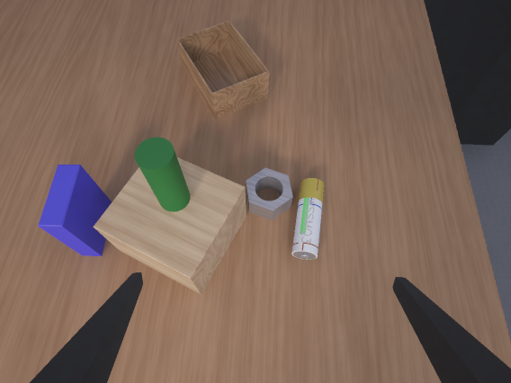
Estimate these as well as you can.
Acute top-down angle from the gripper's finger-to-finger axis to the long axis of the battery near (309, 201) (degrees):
80 degrees
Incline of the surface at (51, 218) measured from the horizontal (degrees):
0 degrees
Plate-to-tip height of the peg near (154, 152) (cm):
6 cm
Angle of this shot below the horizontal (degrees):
60 degrees
